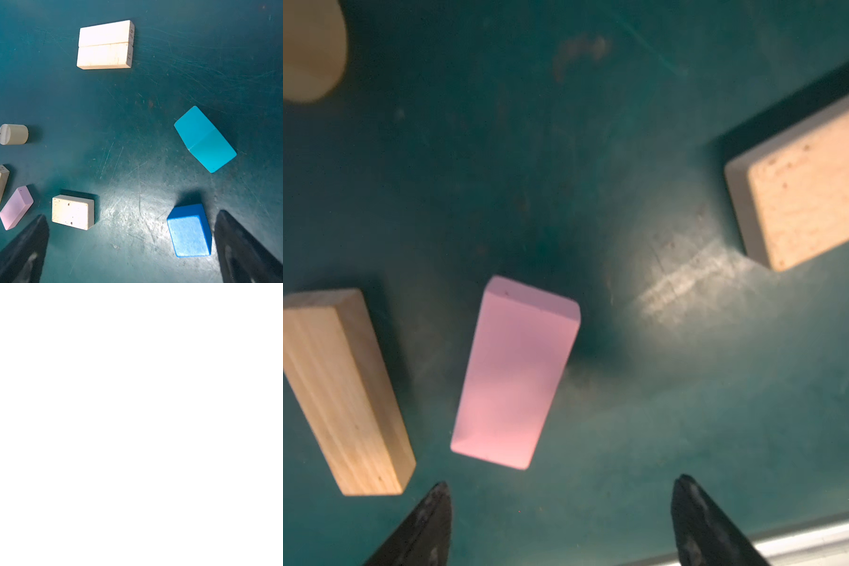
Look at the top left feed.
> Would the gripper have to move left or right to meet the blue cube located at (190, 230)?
right
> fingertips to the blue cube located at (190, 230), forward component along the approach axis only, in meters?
0.040 m
